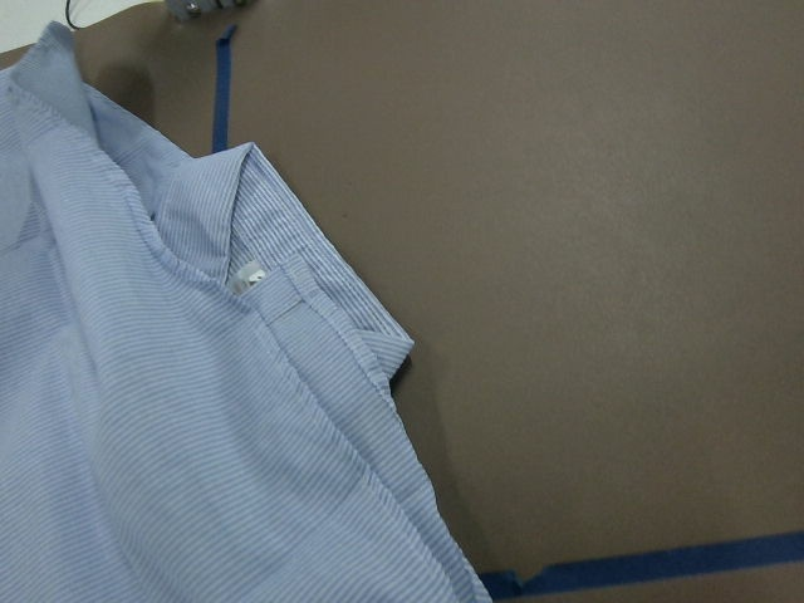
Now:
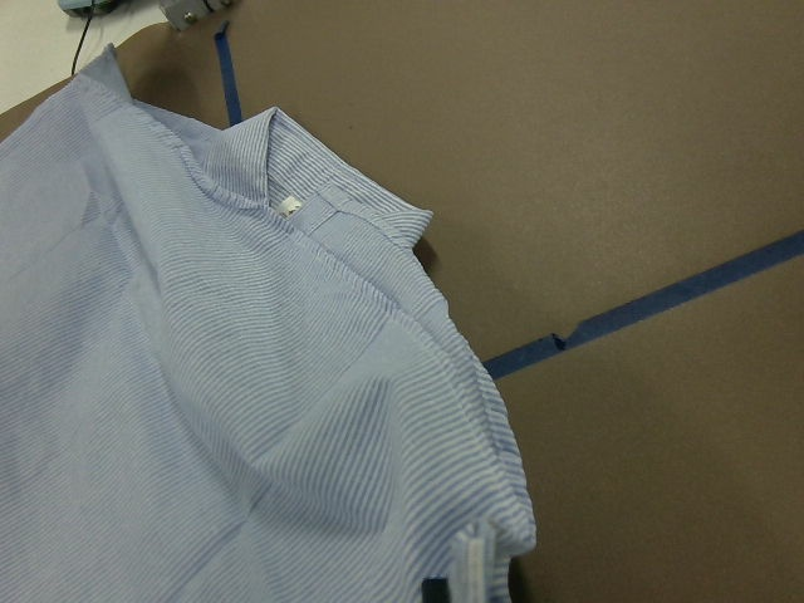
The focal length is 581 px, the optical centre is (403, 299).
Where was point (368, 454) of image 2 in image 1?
out of view
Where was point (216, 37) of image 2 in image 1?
[219, 43]
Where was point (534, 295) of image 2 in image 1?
[503, 513]
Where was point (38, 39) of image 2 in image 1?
out of view
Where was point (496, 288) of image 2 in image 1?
[463, 488]
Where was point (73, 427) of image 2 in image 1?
out of view
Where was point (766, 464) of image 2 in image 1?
out of view
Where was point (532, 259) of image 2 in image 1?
[510, 463]
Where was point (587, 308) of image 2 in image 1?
[558, 551]
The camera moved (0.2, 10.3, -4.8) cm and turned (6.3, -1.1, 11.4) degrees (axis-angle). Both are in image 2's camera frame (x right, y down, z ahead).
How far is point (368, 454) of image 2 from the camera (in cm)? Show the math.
Match in image 1: out of view, so can't triangulate
Depth by eye ≈ 21.2 cm
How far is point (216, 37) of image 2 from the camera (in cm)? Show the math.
Match in image 1: (219, 43)
Lens distortion: small
Corrected for the turn = (219, 43) rotated by (-6.3, 1.1, -11.4) degrees = (199, 155)
Parallax in y = 155 - 37 = 118 px
Pixels from centre = 155 - 299 = -144 px
Depth = (focal length · move down - pixels from centre · move ahead) / parallax = (581 · 10.3 - (-144) · (-4.8)) / 118 = (5984.3 - 691.2) / 118 = 5293.1 / 118 = 44.9 cm
